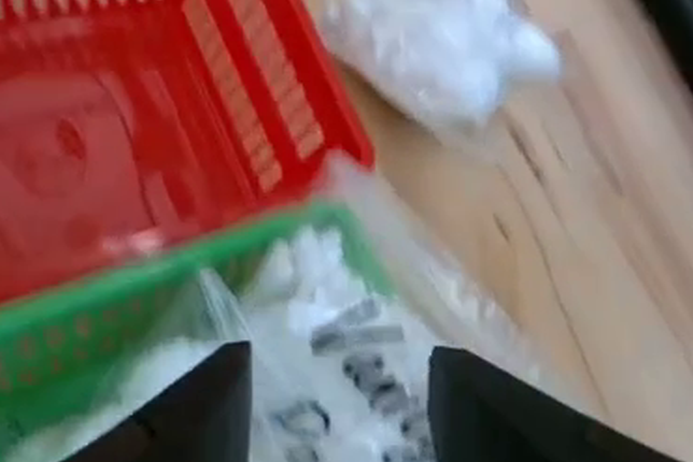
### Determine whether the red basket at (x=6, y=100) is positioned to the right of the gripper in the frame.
no

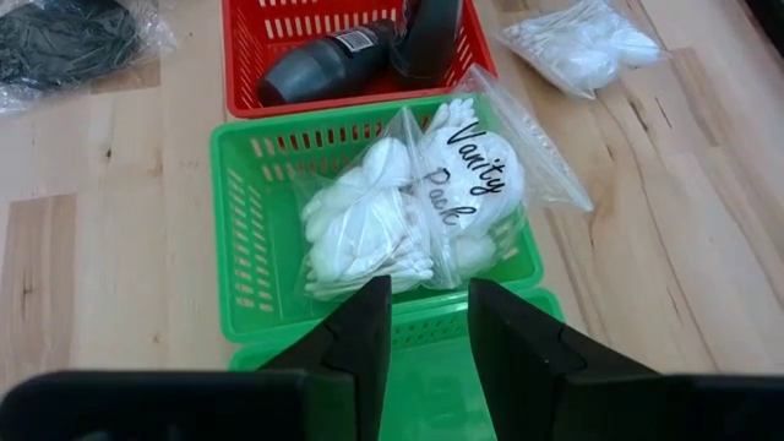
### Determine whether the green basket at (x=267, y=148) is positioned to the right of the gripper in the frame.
no

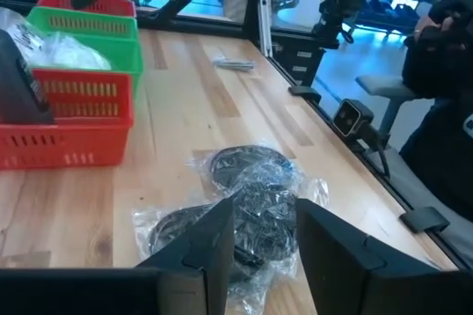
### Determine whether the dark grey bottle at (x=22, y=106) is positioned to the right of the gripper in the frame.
no

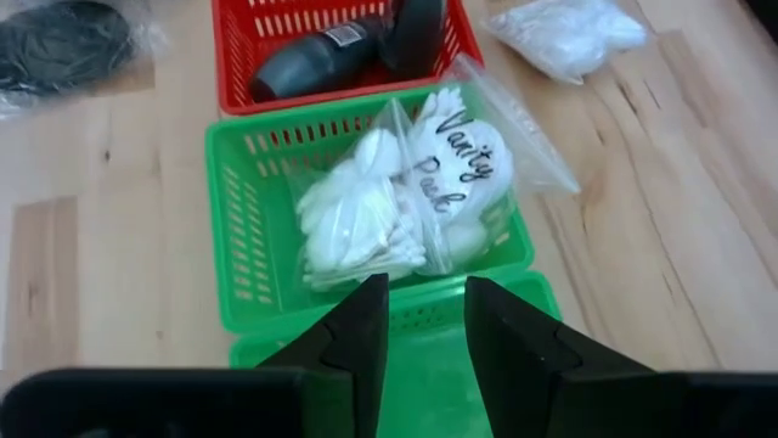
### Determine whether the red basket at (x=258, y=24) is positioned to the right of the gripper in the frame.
no

